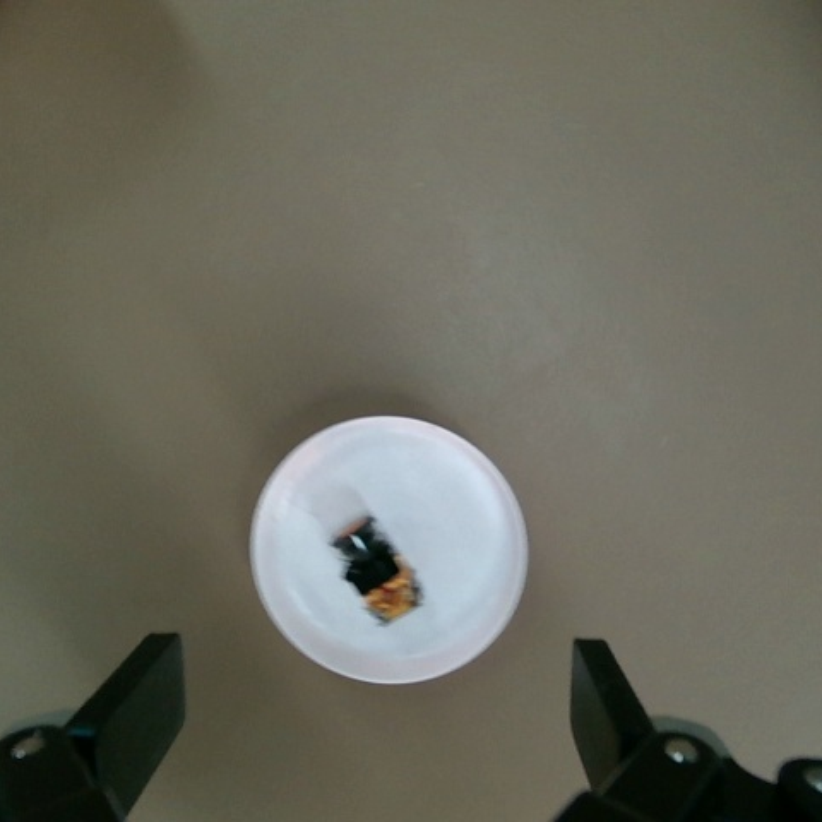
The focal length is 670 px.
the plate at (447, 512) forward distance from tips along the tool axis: 11.1 inches
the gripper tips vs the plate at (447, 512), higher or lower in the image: lower
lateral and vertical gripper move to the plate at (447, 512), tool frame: 1.1 inches right; 1.6 inches down
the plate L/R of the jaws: right
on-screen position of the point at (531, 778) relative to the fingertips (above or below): below
